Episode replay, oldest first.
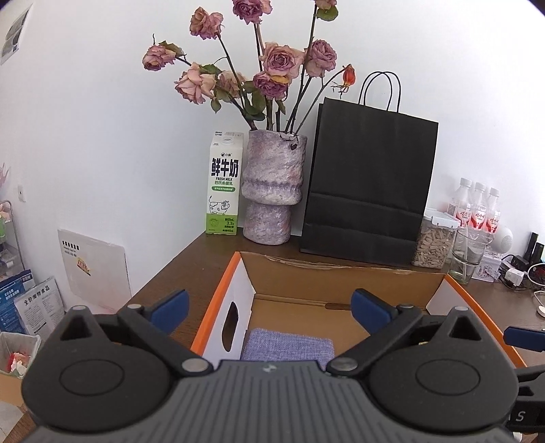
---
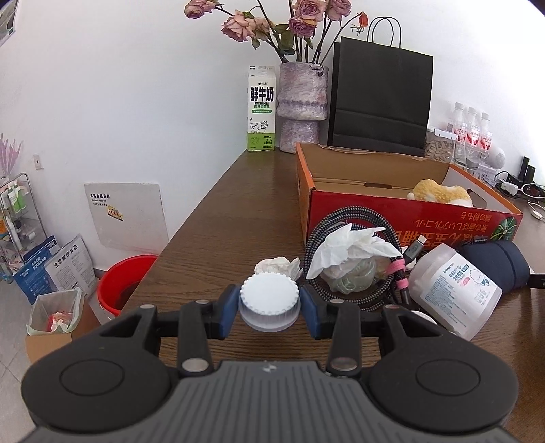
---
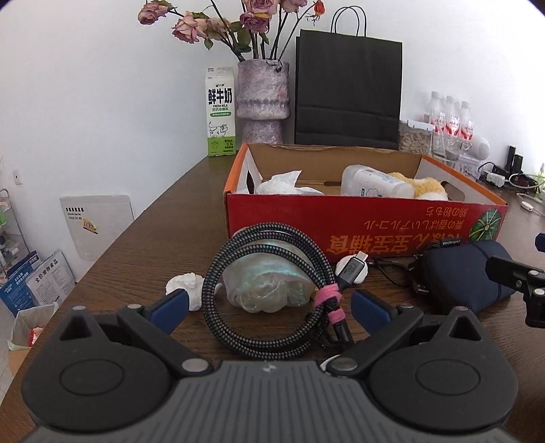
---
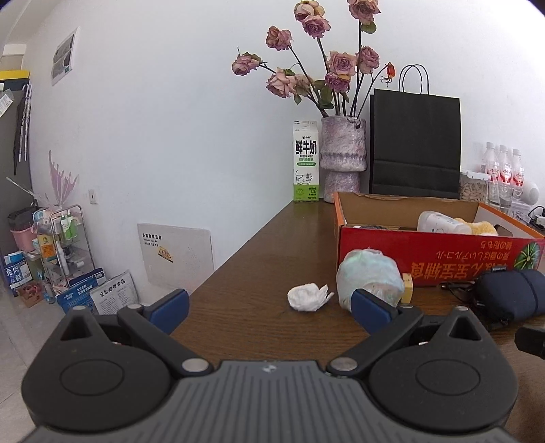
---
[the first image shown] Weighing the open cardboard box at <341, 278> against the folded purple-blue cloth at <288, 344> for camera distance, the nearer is the folded purple-blue cloth.
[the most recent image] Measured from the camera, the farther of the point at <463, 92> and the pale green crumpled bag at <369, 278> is the point at <463, 92>.
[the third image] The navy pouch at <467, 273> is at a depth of 163 mm.
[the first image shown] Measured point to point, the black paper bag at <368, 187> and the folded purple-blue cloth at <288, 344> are 357 mm apart.
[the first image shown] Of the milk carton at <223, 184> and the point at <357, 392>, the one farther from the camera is the milk carton at <223, 184>.
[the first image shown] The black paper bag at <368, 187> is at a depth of 487 mm.
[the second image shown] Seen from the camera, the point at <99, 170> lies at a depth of 865 mm.
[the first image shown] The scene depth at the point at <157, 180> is 677 mm.
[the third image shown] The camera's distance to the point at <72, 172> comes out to 783 mm.
